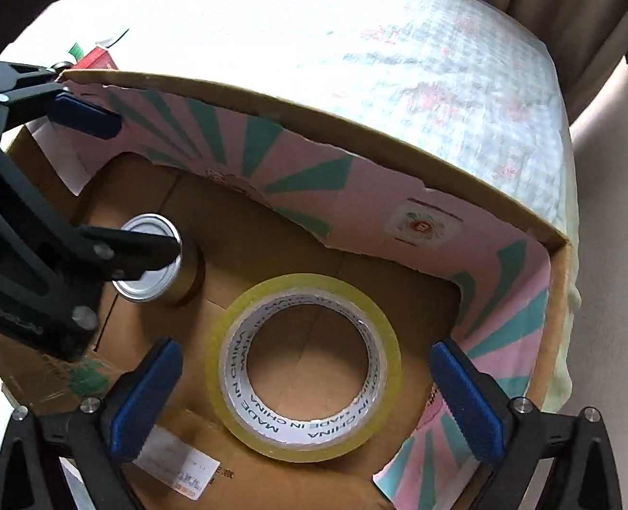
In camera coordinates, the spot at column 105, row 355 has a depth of 17 cm.
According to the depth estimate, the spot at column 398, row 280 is 18 cm from the camera.
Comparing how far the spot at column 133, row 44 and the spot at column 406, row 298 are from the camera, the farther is the spot at column 133, row 44.
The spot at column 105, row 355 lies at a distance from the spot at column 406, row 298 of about 22 cm.
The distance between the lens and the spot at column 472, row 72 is 24 cm.
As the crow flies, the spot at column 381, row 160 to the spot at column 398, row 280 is 9 cm.
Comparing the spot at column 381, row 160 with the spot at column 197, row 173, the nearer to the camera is the spot at column 381, row 160.
